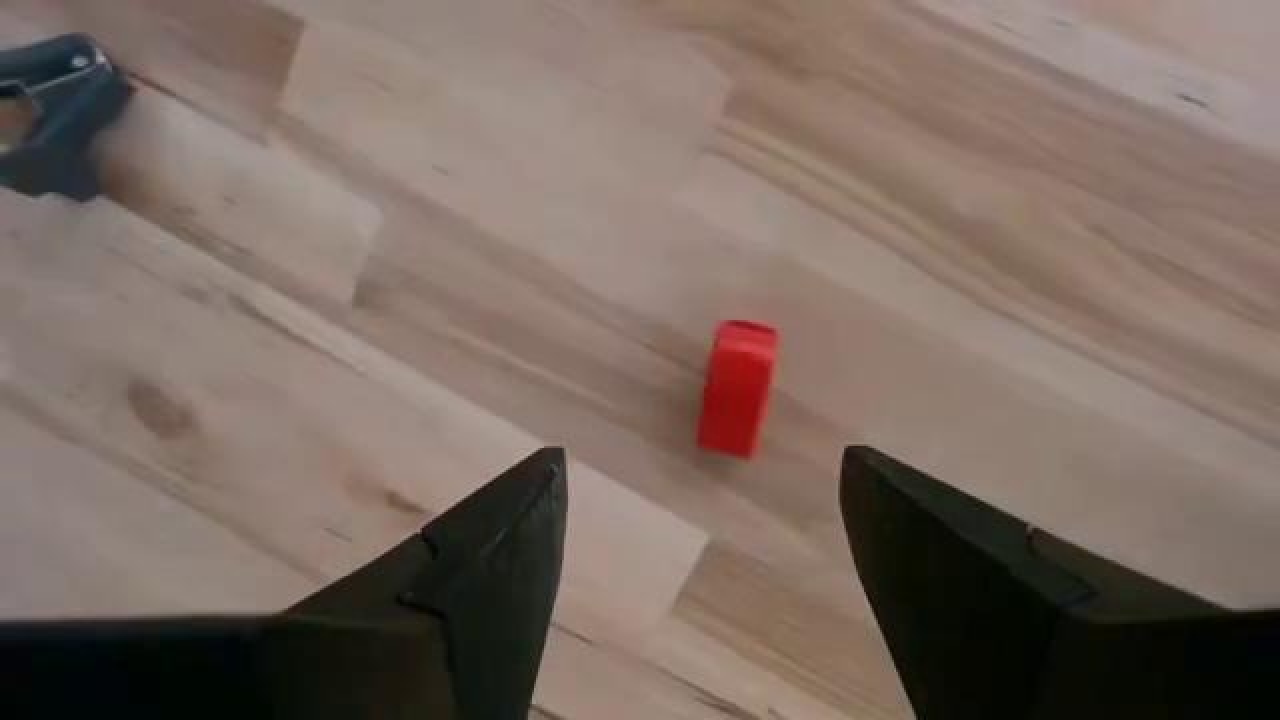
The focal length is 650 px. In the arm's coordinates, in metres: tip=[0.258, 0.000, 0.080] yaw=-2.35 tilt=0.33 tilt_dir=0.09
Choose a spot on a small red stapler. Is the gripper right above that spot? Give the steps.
Small red stapler: pixel (737, 387)
Spot straight below the gripper: (757, 390)
Offset right in the image ~ -0.006 m
Offset up in the image ~ 0.001 m
Image right, in the arm's axes = (cos(yaw), sin(yaw)) = (cos(-2.35), sin(-2.35)) = (-0.703, -0.711)
Image up, in the arm's axes = (-sin(yaw), cos(yaw)) = (0.711, -0.703)
Move = offset right * image right + offset up * image up = -0.006 * (-0.703, -0.711) + 0.001 * (0.711, -0.703) = (0.005, 0.004) m
New position = tip + move = (0.258, 0.000) + (0.005, 0.004) = (0.263, 0.004) m
Length of the move = sqrt(0.005**2 + 0.004**2) = 0.006 m
Lined up (within 0.02 m)? 0.006 < 0.02, so yes
